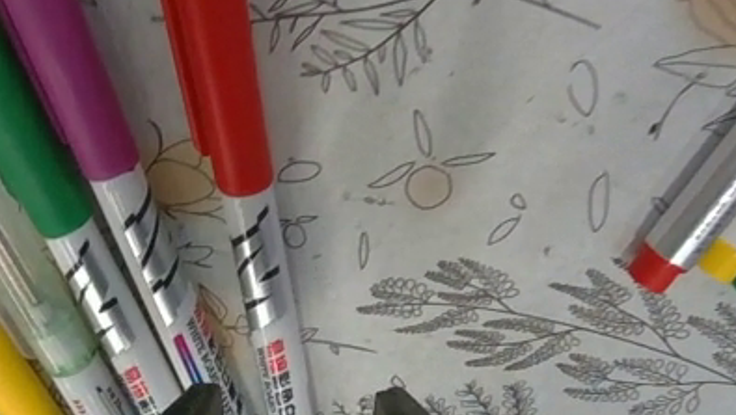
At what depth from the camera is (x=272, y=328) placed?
0.164 meters

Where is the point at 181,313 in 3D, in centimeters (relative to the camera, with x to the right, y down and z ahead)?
(-3.8, 2.2, 16.0)

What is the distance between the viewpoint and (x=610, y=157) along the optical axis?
0.534ft

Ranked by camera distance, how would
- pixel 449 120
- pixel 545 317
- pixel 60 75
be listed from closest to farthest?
pixel 60 75 → pixel 449 120 → pixel 545 317

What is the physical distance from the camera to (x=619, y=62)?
0.154 meters

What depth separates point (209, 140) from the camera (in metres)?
0.145

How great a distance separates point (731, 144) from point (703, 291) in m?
0.037

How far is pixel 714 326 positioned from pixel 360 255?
0.270 ft

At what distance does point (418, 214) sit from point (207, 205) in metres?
0.042

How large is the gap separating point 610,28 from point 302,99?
56mm

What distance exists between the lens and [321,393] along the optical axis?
18.2 centimetres

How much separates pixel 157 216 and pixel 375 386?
0.214ft

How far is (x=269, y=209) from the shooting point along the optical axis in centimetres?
15.2

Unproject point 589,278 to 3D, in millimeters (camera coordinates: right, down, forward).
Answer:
(47, 15, 175)

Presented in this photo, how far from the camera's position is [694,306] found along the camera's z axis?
0.181 metres

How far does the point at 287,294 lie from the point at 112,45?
5.8cm

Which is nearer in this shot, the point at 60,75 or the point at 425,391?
the point at 60,75

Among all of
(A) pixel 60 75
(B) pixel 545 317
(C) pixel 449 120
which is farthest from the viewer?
(B) pixel 545 317

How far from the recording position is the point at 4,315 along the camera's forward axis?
0.156 meters

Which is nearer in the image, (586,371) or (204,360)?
(204,360)

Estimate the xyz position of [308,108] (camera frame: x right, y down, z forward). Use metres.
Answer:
(-0.011, -0.018, 0.152)

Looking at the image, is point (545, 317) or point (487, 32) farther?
point (545, 317)

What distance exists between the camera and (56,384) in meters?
0.163
